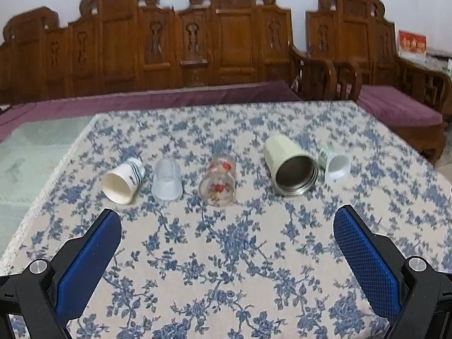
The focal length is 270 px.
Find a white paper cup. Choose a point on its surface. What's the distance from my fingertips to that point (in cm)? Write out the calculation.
Where the fingertips would meet: at (227, 203), depth ≈ 13.1 cm
White paper cup: at (121, 183), depth ≈ 46.6 cm
Ahead = object depth - fingertip depth = 46.6 - 13.1 = 33.5 cm
Right of the fingertips ≈ -20.0 cm
Down from the fingertips ≈ 5.7 cm
Distance = √(ahead² + right² + down²) = √(33.5² + (-20.0)² + 5.7²) = 39.4 cm
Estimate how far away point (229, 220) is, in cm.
44.9
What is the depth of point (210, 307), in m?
0.296
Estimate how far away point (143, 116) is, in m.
0.861
